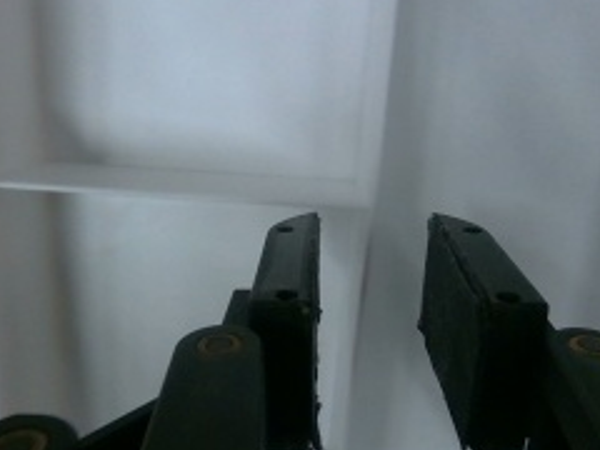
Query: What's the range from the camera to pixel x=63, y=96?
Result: The distance between the camera and pixel x=63, y=96 comes out to 12.6 cm.
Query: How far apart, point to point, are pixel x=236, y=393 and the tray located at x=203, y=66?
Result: The direct distance between pixel x=236, y=393 and the tray located at x=203, y=66 works out to 8.4 cm.
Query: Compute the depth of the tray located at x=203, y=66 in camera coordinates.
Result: The z-distance from the camera to the tray located at x=203, y=66 is 12.5 cm.
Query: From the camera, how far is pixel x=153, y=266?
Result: The range from the camera to pixel x=153, y=266 is 13.8 cm.
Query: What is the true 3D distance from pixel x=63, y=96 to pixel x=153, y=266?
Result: The segment joining pixel x=63, y=96 and pixel x=153, y=266 has a length of 4.5 cm.
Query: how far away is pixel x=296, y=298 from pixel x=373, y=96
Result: A string stretched from pixel x=373, y=96 to pixel x=296, y=298 would measure 6.7 cm.
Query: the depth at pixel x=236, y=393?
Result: Relative to the camera, pixel x=236, y=393 sits at a depth of 6.3 cm.
